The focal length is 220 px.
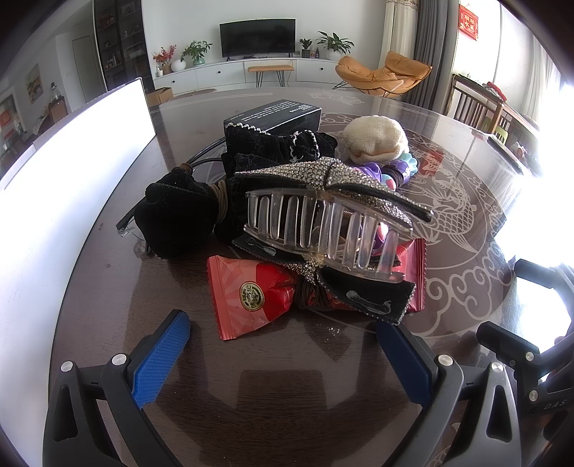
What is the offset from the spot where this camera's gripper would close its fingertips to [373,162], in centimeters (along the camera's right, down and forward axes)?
(8.4, -11.4, 4.7)

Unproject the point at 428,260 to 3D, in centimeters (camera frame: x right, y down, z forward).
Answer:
(10.5, 0.8, 13.2)

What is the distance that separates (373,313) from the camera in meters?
0.07

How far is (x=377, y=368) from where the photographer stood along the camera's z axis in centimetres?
9.4

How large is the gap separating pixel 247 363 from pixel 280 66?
2.60 meters

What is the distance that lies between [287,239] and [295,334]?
5.0 cm

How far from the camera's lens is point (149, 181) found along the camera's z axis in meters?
0.19

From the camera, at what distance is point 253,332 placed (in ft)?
0.35

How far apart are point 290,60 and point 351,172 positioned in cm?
270.9

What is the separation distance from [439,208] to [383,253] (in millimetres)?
147

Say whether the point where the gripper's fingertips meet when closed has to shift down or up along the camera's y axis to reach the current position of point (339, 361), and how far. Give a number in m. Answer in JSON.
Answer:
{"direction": "down", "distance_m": 0.021}

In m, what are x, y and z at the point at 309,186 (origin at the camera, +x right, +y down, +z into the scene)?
(0.011, -0.024, 0.082)

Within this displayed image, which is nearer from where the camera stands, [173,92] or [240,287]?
[240,287]

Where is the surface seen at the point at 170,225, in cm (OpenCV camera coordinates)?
(-6.0, -1.3, 10.7)

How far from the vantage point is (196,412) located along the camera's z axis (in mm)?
80

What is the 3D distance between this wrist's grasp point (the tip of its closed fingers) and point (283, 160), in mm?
94

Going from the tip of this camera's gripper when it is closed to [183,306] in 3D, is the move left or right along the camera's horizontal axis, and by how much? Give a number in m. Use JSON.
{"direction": "left", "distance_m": 0.056}

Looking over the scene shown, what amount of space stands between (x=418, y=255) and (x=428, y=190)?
11.9cm

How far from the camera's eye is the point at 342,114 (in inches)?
11.30

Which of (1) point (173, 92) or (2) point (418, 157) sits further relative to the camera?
(1) point (173, 92)

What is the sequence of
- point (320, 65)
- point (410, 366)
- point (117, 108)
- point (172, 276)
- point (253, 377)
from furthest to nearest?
point (320, 65)
point (117, 108)
point (172, 276)
point (253, 377)
point (410, 366)

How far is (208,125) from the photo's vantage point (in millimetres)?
262

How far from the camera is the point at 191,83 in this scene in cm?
194.6

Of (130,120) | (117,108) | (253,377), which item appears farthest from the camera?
(130,120)

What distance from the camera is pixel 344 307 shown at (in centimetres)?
10.5

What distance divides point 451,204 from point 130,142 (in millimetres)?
367

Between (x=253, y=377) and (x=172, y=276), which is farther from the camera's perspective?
(x=172, y=276)
